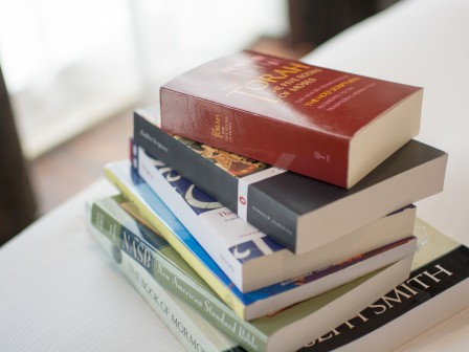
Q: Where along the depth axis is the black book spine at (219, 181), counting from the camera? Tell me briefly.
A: 76.4 centimeters or so.
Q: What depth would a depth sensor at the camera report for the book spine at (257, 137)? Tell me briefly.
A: Estimated at 75.8 centimeters.
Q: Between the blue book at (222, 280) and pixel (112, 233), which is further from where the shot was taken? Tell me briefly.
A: It's pixel (112, 233).
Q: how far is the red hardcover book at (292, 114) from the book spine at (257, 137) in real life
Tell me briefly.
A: My estimate is 3.4 centimeters.
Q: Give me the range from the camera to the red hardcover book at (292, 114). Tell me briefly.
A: 74.4 centimeters, roughly.
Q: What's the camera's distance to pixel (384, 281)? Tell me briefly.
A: I'd estimate 77.7 centimeters.
